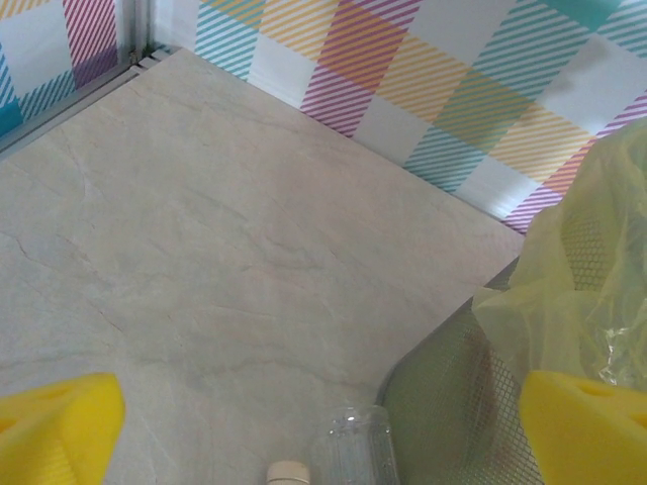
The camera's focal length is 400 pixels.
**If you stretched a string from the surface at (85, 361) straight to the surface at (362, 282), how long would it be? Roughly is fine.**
I get 0.27 meters.

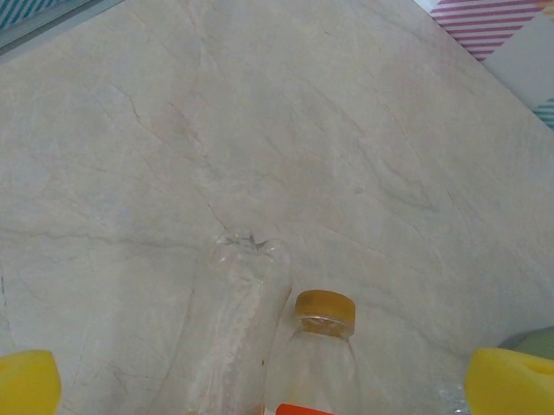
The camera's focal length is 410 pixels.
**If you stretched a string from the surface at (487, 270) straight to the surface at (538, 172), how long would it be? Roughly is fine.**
I get 0.17 meters.

